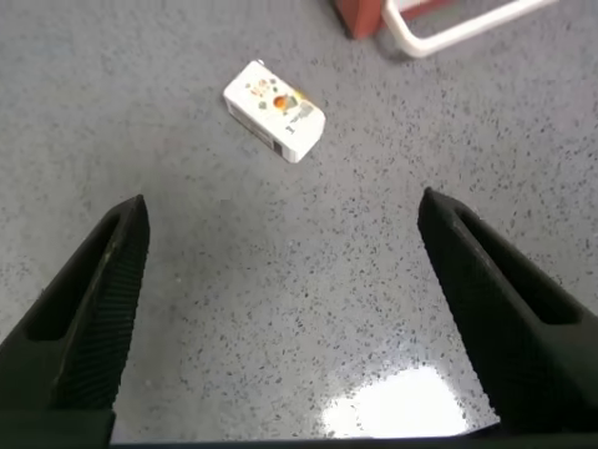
how far between the handle seen at column 465, row 31 and the carton seen at column 275, row 111
I need it in centimeters. Just the number.
16.7
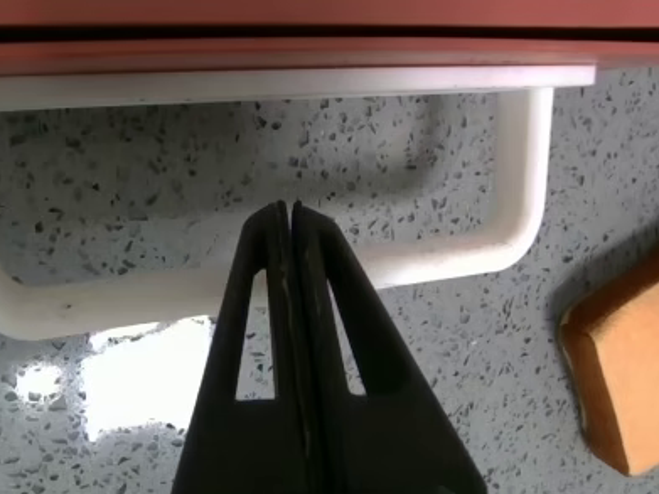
how far between pixel column 396, row 351 and pixel column 610, row 467
I need it in centimeters. Just the number.
23.9
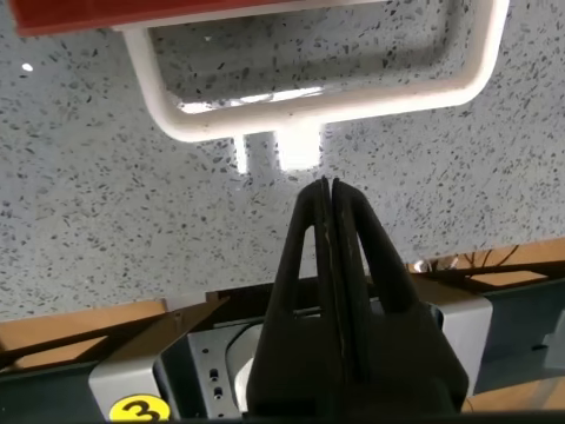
how far between the handle seen at column 318, row 108 and pixel column 254, row 276
I need it in centimeters. Just the number.
13.0
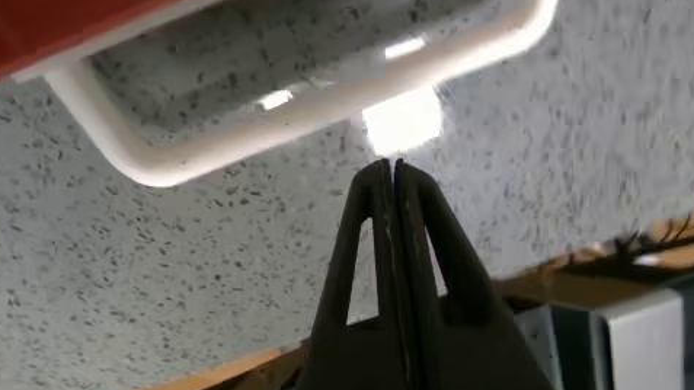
how far between the white handle seen at column 173, row 156 and pixel column 498, row 147
I need it in centimeters. Just the number.
13.1
